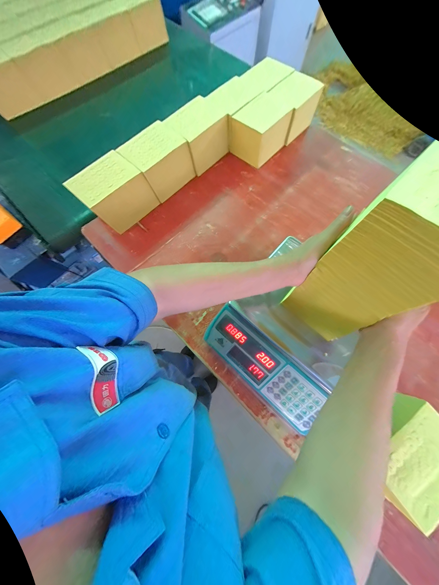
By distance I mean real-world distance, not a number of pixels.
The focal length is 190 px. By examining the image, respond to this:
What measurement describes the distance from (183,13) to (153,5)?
740 mm

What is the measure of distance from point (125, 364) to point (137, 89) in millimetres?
1186

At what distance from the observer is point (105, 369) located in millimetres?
179

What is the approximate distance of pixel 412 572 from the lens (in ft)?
1.093

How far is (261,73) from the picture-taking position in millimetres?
611

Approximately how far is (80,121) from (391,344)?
1142mm

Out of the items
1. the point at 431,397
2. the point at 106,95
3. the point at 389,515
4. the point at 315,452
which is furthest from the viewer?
the point at 106,95

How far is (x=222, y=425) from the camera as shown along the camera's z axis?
124.8cm

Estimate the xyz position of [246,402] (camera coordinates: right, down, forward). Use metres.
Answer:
(0.060, 0.247, 0.418)

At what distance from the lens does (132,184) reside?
1.585 ft

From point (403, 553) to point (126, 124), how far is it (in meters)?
1.570

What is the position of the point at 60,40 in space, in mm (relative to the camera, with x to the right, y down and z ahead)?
(-572, -909, 668)

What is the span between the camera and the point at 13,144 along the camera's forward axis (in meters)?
0.700

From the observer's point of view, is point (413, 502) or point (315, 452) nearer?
point (315, 452)

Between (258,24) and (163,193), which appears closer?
(163,193)

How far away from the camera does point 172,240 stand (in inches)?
21.83

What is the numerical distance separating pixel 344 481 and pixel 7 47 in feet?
4.800

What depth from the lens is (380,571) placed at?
91.6cm

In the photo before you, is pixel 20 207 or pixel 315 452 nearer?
pixel 315 452

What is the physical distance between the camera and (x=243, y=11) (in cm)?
127.9

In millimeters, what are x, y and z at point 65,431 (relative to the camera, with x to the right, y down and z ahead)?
(-111, 100, 134)

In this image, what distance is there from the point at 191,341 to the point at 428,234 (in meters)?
0.429

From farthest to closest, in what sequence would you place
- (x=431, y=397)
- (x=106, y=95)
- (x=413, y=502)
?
(x=106, y=95), (x=431, y=397), (x=413, y=502)
